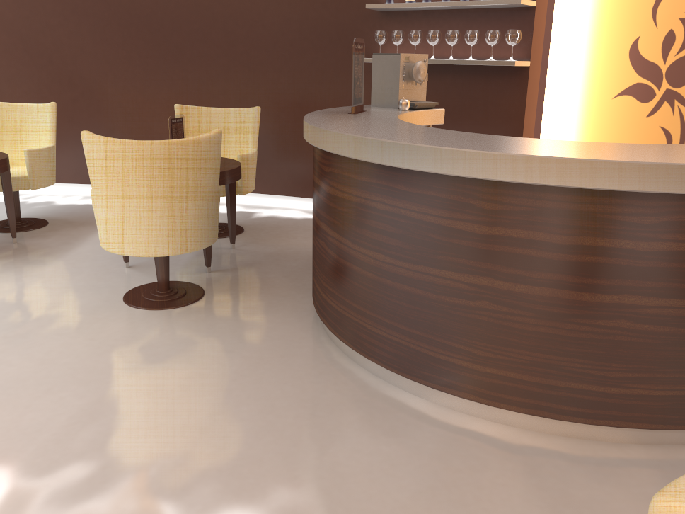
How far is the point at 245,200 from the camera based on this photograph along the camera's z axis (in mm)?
6390

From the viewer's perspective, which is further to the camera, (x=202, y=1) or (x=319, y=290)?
(x=202, y=1)

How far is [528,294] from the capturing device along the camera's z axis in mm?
2316

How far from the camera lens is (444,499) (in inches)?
82.8

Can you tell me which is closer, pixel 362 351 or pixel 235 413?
pixel 235 413

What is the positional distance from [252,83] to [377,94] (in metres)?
2.19

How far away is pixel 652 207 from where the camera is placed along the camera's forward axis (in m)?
2.12

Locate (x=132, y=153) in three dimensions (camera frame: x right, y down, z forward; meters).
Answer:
(-1.07, -0.52, 3.19)

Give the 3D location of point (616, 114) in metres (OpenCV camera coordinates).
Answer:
(2.22, -1.16, 5.07)

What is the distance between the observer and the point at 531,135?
16.4 feet

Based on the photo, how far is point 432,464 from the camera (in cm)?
228

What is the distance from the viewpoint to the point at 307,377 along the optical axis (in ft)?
9.48

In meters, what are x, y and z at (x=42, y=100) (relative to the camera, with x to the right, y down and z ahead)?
(-3.02, -1.57, 6.32)

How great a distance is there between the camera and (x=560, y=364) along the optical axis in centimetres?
235

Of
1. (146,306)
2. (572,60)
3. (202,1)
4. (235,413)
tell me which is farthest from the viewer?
(202,1)

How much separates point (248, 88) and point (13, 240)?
2.47m

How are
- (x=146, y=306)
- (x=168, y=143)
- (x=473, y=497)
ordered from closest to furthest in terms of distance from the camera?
1. (x=473, y=497)
2. (x=168, y=143)
3. (x=146, y=306)

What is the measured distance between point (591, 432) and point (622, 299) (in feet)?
1.86

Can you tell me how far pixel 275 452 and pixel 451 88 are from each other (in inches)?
146

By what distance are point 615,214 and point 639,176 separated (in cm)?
16

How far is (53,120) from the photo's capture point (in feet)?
16.9

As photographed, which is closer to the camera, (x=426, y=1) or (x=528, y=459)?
(x=528, y=459)

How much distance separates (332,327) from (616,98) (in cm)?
338
